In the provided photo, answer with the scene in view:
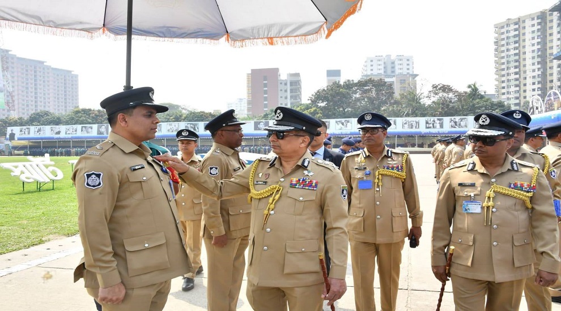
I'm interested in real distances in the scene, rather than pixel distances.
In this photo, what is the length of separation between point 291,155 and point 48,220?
9311 millimetres

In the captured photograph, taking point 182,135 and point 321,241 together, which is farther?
point 182,135

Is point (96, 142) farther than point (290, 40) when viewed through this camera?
Yes

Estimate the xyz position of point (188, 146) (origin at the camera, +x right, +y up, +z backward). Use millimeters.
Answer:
(-1388, 132, -6117)

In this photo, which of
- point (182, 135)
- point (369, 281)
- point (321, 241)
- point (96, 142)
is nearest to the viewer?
point (321, 241)

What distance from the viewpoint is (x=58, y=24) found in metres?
3.95

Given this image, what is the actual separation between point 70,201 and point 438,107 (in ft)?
209

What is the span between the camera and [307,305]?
2.54 metres

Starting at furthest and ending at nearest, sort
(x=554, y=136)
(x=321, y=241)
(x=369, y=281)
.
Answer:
(x=554, y=136) > (x=369, y=281) > (x=321, y=241)

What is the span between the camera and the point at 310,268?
2.55 m

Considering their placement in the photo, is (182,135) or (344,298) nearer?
(344,298)

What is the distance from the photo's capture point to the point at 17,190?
15.4 m

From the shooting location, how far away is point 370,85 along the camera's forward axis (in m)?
73.6

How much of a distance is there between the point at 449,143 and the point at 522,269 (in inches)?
562

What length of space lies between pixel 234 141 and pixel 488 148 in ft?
7.45

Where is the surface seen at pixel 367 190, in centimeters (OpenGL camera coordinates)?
(88, -36, -409)

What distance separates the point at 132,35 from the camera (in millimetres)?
4348

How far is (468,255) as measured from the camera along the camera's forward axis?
2895mm

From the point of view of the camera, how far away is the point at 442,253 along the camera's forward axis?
3068 millimetres

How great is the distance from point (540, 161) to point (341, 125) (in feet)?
150

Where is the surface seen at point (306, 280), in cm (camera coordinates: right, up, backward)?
(16, -78, -254)

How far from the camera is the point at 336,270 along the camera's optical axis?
250 cm

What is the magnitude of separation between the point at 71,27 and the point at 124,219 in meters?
2.65
